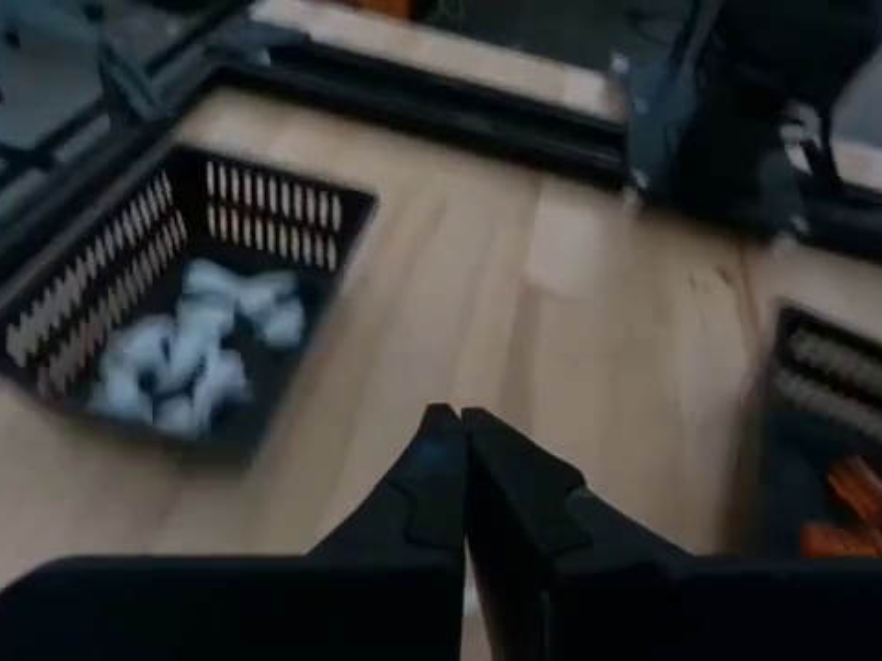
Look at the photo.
Operator: Is 0.11 meters more than the distance from the fingertips to the white figures at pixel [199, 340]?
Robot: No
